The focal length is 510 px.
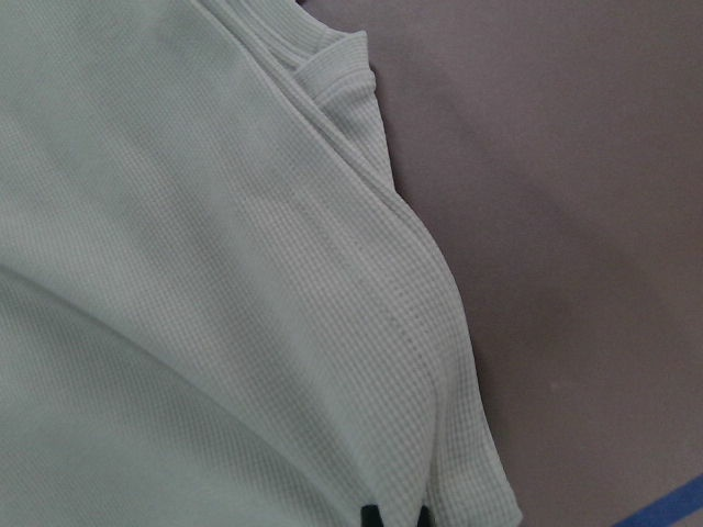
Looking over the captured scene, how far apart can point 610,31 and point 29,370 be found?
0.27 metres

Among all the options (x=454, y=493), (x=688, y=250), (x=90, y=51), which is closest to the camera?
(x=454, y=493)

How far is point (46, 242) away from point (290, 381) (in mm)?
122

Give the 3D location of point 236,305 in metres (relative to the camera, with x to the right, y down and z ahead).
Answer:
(-0.042, 0.016, 0.186)

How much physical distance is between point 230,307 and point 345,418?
0.06m

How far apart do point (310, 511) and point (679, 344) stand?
0.481ft

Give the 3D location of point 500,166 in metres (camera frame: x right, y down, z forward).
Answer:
(0.058, -0.038, 0.200)

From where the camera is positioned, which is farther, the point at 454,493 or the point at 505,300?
the point at 505,300

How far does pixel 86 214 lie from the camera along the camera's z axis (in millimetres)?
212

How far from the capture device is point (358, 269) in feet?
0.55

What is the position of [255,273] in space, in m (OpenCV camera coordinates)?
(-0.035, 0.004, 0.182)

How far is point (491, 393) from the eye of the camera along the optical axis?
201mm

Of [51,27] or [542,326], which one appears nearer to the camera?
[542,326]

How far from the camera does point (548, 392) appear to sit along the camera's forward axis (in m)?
0.20

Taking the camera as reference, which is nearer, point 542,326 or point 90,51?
point 542,326

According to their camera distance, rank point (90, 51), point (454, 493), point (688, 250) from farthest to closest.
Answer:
point (90, 51)
point (688, 250)
point (454, 493)

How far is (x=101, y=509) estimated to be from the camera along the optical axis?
204mm

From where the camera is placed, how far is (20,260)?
0.682 ft

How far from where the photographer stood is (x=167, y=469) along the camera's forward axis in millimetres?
195

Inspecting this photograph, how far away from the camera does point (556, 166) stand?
7.71 inches

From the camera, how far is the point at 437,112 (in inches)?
8.09

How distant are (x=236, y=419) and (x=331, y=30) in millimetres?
161

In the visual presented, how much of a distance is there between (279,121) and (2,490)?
18.8cm
